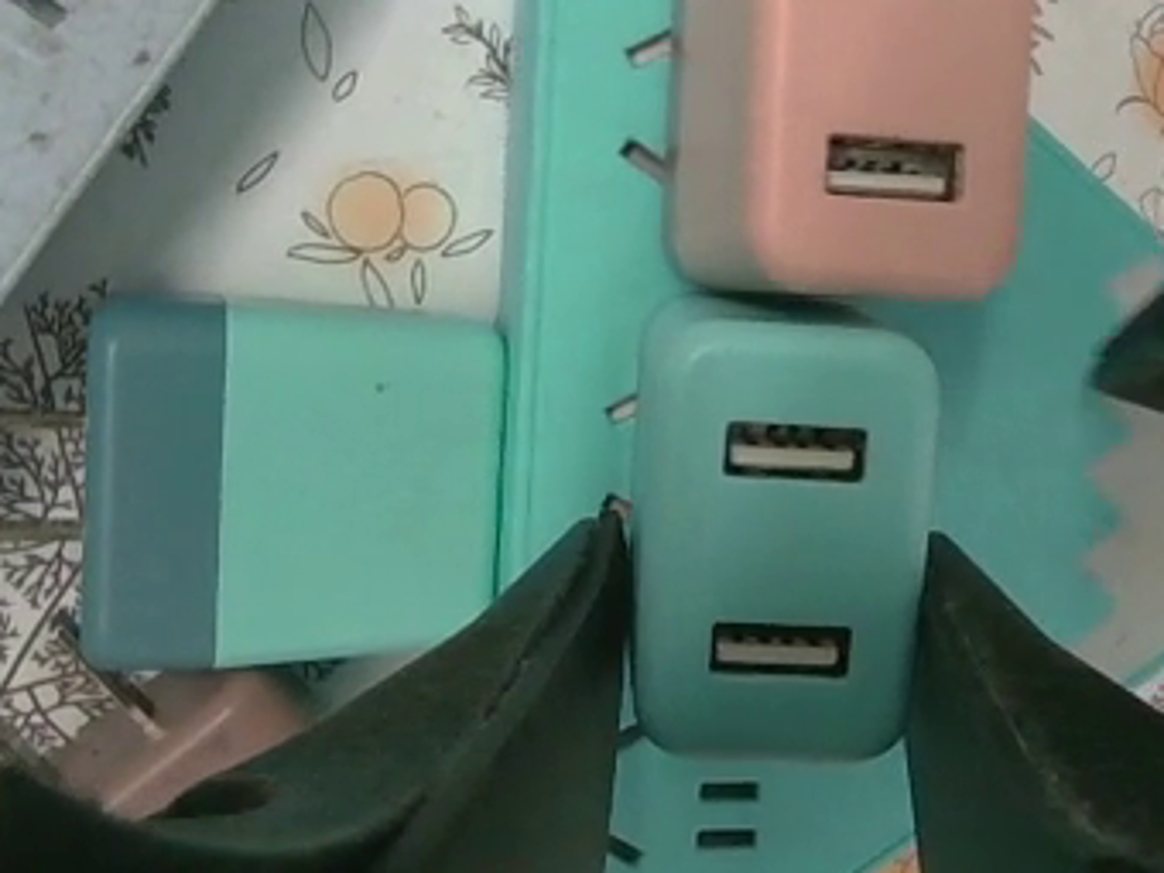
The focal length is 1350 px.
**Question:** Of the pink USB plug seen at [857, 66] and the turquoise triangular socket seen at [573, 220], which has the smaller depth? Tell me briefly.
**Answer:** The pink USB plug is in front.

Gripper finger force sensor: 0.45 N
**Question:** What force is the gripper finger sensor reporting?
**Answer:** 0.45 N

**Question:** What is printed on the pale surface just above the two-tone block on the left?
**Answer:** Orange round fruits or buds with outlined leaves

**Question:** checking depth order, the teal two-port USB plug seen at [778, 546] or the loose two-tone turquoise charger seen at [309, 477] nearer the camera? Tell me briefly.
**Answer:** The teal two-port USB plug sits closer.

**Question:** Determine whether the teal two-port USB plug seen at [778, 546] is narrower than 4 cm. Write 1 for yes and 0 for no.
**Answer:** 1

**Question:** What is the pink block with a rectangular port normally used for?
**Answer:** It is normally used to charge or power devices through a USB cable.

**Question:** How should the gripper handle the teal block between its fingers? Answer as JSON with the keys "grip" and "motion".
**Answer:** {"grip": "hold it firmly by its two sides without squeezing too hard", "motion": "move it straight in or out without twisting"}

